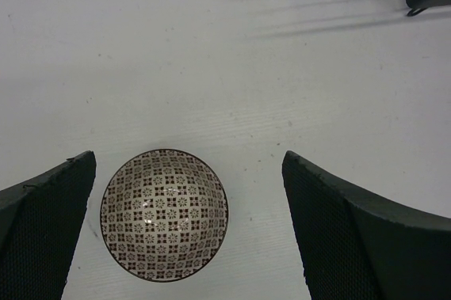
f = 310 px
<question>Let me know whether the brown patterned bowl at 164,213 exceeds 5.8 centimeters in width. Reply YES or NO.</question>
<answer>YES</answer>
